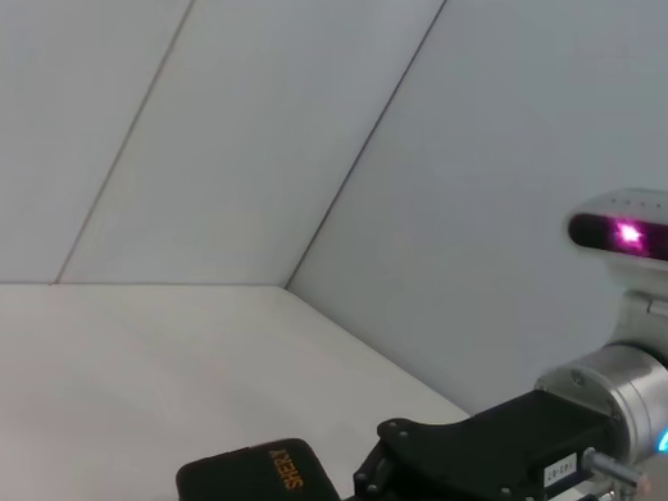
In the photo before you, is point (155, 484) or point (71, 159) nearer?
point (155, 484)

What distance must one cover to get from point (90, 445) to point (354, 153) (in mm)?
551

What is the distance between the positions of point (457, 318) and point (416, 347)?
60 mm

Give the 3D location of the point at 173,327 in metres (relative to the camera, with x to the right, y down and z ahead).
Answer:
(-0.132, 0.063, 0.635)

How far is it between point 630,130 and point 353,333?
0.374 meters

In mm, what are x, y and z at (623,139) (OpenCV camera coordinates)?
(273, -105, 761)

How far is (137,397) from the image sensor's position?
488 mm

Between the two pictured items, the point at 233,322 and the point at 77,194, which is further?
the point at 233,322

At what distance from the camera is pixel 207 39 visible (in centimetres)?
55.2

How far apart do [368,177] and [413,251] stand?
10.1 cm

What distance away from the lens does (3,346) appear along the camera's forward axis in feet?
1.501

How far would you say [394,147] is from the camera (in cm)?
88.8

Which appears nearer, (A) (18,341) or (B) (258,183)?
(A) (18,341)

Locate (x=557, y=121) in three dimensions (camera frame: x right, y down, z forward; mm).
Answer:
(216, -126, 780)

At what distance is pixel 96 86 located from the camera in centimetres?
49.6

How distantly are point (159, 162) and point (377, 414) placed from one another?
0.972 ft

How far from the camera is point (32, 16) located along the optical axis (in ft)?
1.394

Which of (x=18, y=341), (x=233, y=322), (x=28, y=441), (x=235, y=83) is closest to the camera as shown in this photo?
(x=28, y=441)

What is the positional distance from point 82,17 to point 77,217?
157 mm

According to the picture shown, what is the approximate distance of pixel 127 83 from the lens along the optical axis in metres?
0.517

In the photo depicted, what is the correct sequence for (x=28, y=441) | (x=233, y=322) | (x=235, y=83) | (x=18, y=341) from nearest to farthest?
(x=28, y=441) < (x=18, y=341) < (x=235, y=83) < (x=233, y=322)

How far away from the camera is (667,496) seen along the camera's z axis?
1587mm

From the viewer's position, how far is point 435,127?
2.751 ft
